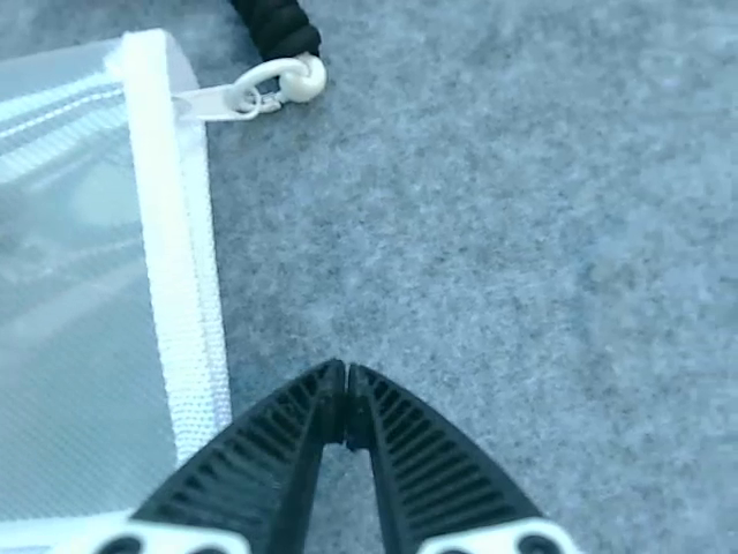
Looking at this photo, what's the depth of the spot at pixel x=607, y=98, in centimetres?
15.2 cm

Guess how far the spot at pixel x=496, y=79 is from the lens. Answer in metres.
0.154 m

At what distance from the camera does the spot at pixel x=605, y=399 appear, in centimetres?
13.9 cm

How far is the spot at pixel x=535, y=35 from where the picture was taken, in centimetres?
15.6 cm

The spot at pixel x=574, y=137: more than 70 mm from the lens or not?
yes

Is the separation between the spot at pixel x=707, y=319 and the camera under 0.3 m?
yes

